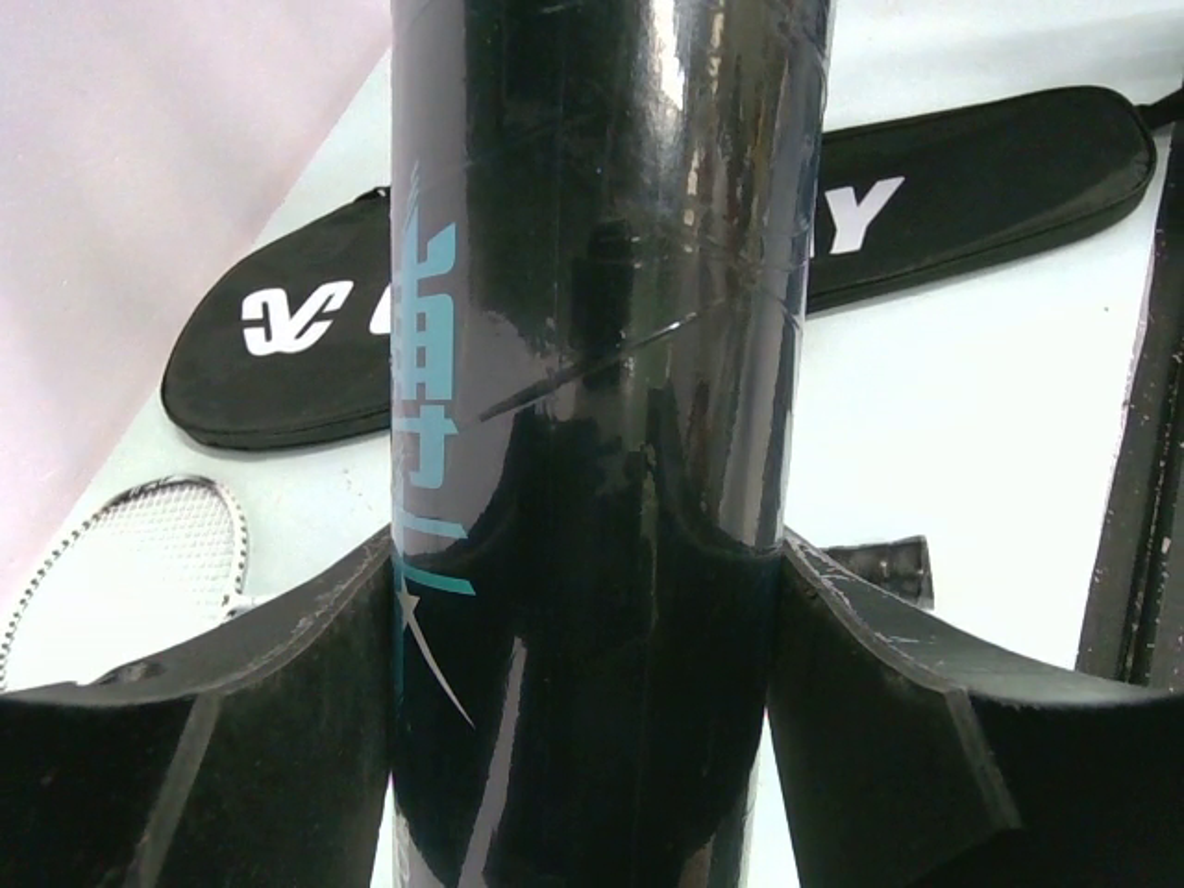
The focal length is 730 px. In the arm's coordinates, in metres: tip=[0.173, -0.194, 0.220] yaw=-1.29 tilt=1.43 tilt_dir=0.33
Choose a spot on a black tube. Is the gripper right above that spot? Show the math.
Black tube: pixel (605, 158)
Spot straight below the gripper: (589, 535)
Error right in the picture ≈ 0.033 m
Error up in the picture ≈ 0.017 m
Picture right, in the arm's axes = (cos(yaw), sin(yaw)) = (cos(-1.29), sin(-1.29)) = (0.277, -0.961)
Picture up, in the arm's axes = (-sin(yaw), cos(yaw)) = (0.961, 0.277)
Move = error right × picture right + error up × picture up = 0.033 × (0.277, -0.961) + 0.017 × (0.961, 0.277) = (0.025, -0.027) m
Goal = tip + move = (0.173, -0.194) + (0.025, -0.027) = (0.198, -0.221) m
Distance to move = √(0.025² + (-0.027)²) = 0.037 m
Lined up (within 0.02 m)? 0.037 ≥ 0.02, so no
